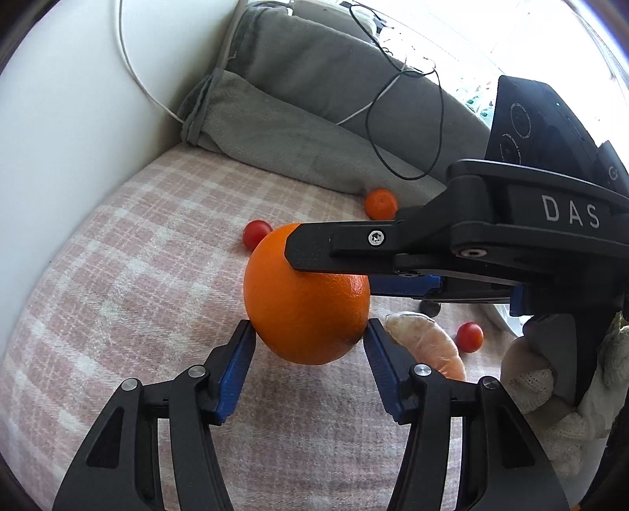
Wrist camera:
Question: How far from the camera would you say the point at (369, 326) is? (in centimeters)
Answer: about 11.0 centimetres

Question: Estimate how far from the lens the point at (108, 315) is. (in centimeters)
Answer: about 11.0 centimetres

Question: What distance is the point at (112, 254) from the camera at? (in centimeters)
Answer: about 13.5 centimetres

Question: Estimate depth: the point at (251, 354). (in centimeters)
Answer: about 10.5 centimetres

